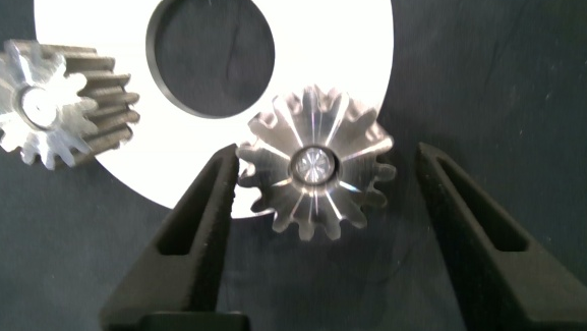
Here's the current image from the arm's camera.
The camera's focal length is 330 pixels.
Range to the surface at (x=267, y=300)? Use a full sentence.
The z-distance from the camera to the surface at (x=267, y=300) is 16.6 centimetres.

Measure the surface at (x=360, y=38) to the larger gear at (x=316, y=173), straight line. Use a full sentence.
In the real scene, the surface at (x=360, y=38) and the larger gear at (x=316, y=173) are separated by 5.5 centimetres, point to point.

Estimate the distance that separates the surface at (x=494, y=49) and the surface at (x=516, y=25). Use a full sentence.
In the real scene, the surface at (x=494, y=49) and the surface at (x=516, y=25) are separated by 1.0 centimetres, point to point.

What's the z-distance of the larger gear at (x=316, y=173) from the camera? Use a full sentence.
Seen from the camera, the larger gear at (x=316, y=173) lies at a depth of 10.3 centimetres.

